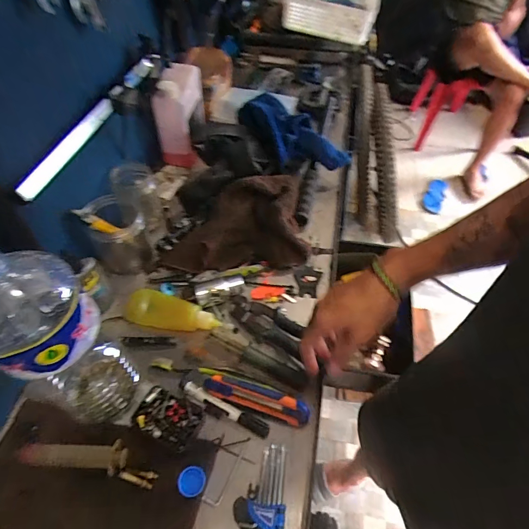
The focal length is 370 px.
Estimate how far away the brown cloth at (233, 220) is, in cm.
66.9
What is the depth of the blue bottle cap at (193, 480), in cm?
45.0
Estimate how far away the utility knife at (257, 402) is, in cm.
50.2
